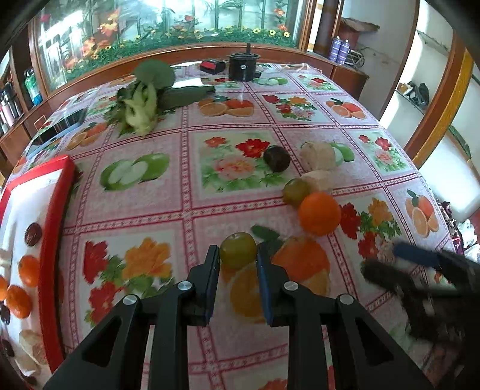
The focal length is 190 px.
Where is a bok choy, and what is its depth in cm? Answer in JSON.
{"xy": [144, 102], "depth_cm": 20.3}
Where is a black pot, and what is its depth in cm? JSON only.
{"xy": [243, 66], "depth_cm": 30.5}
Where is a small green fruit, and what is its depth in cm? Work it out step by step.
Position in the image: (238, 249)
Edges: (229, 235), (245, 265)
Size in pixels = √((245 - 229)² + (265 - 235)²) = 34 px
True size ≈ 2.2 cm
Depth = focal length × true size / size in pixels = 190 × 2.2 / 34 = 12.3 cm
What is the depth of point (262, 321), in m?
0.110
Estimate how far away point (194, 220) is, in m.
0.150
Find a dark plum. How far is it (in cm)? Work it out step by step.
Position in the image: (277, 158)
Edges: (268, 146), (285, 169)
Size in pixels = √((285 - 268)² + (169 - 146)²) = 29 px
True size ≈ 2.9 cm
Depth = focal length × true size / size in pixels = 190 × 2.9 / 29 = 19.0 cm
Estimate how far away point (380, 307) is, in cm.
11.1
